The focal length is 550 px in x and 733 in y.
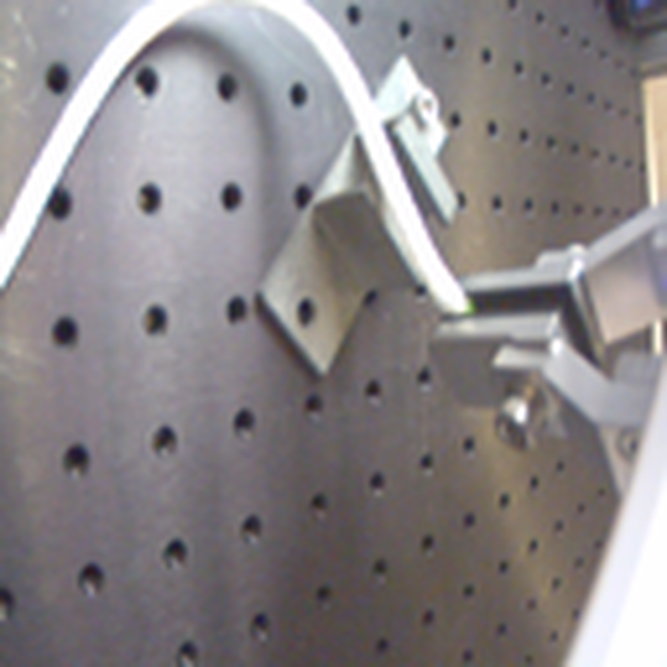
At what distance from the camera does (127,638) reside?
0.447 feet

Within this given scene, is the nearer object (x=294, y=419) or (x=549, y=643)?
(x=294, y=419)

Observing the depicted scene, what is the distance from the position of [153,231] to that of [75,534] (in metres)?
0.064

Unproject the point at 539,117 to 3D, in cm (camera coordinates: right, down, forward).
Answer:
(9.8, -8.1, 24.7)

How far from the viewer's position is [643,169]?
1.091 feet

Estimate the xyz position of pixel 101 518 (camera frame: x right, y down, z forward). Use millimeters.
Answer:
(-62, 36, 133)

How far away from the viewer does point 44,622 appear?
0.402ft

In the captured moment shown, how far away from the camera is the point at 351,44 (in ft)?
0.584

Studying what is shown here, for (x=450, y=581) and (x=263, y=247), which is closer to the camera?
(x=263, y=247)

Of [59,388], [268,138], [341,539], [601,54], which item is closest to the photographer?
[59,388]

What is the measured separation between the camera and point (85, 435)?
5.12 inches

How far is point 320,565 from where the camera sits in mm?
176

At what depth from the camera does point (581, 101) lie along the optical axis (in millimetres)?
273

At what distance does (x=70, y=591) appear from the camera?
127 millimetres

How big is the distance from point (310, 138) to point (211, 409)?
7.0 cm

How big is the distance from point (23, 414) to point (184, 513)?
0.050 meters

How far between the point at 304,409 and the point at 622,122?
0.870 ft

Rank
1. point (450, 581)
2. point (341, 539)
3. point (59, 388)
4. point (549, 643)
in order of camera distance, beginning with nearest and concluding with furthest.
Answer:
point (59, 388), point (341, 539), point (450, 581), point (549, 643)

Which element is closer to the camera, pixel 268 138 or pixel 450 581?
pixel 268 138

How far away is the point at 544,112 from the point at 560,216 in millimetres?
40

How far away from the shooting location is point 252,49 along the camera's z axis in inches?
6.12

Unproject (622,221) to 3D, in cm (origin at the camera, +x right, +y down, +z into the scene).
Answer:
(17.7, -5.4, 30.7)

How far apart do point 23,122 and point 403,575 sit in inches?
6.71
